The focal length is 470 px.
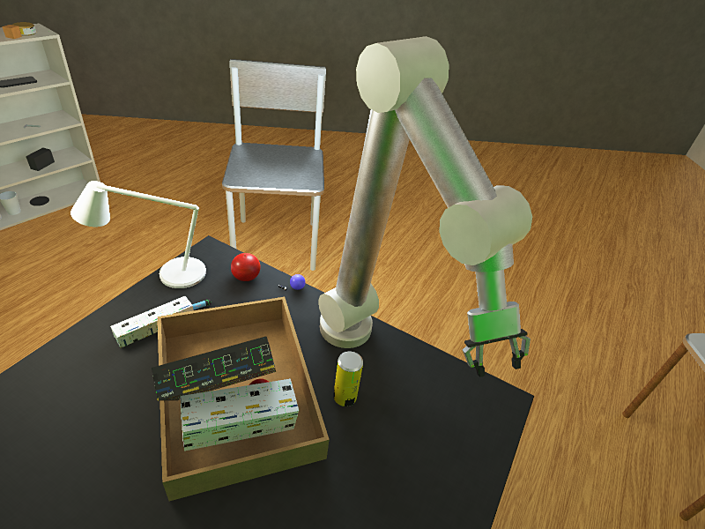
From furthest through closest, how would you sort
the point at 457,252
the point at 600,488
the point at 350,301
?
the point at 600,488, the point at 350,301, the point at 457,252

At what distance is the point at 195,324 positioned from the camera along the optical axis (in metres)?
1.131

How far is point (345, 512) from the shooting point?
86.9 centimetres

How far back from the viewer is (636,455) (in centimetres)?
171.8

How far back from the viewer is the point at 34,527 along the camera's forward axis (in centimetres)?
79.9

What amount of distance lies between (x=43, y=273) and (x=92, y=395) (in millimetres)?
1415

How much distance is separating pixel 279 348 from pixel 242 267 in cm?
26.1

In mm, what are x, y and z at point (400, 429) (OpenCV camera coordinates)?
(104, 358, 1011)

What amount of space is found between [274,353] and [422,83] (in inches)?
27.77

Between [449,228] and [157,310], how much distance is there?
0.767 meters

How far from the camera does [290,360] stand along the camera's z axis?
1118mm

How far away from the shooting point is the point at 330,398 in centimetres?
105.2

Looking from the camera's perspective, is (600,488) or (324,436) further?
(600,488)

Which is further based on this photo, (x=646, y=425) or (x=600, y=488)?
(x=646, y=425)

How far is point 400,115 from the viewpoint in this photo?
75.2 centimetres

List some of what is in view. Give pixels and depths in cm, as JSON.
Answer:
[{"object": "can", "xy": [347, 378], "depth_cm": 97.0}, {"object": "box", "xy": [147, 322], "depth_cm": 111.7}]

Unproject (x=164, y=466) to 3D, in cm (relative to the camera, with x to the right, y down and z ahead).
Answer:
(-33.3, 35.8, 82.5)

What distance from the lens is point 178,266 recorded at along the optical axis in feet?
4.281
